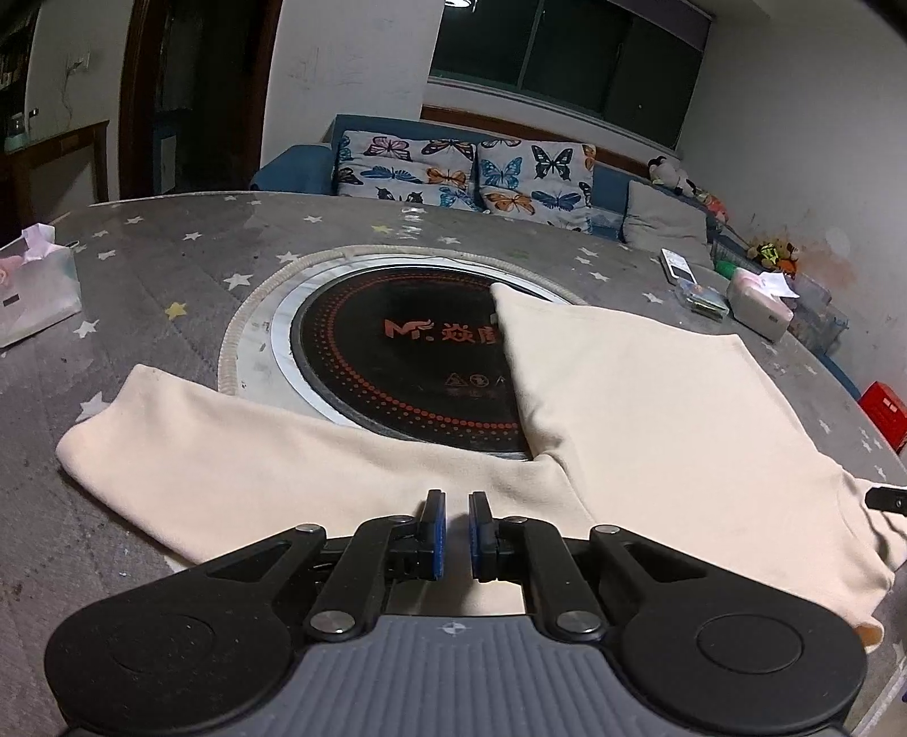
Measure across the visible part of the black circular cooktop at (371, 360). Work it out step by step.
True span ~ 13.8 cm
Edge pixels: (295, 360), (505, 360)
Apparent span = 505 - 295 = 210 px
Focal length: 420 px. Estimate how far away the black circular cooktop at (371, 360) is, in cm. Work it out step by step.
Distance = focal length * true span / apparent span = 420 * 13.8 / 210 = 27.6 cm
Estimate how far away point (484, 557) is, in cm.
9.8
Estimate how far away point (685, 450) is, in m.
0.238
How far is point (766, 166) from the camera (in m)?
1.827
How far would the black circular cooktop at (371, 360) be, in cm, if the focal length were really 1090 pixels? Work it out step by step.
Distance = focal length * true span / apparent span = 1090 * 13.8 / 210 = 71.6 cm
